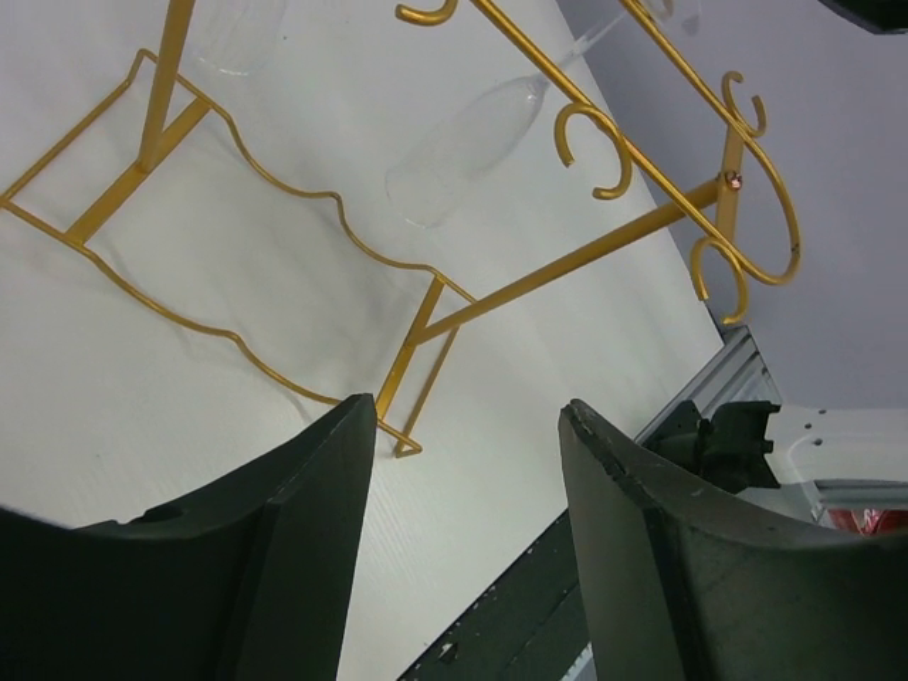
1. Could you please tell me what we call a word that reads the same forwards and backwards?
A palindrome.
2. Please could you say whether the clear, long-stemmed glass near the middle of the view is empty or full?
The glass looks empty.
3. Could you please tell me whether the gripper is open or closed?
It is open.
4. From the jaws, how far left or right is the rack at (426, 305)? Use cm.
Left by 3.4 cm.
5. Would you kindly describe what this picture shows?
A robot's dark gripper fingers are pointed towards a gold-coloured metal rack with curled hooks and clear glassware on a white surface.
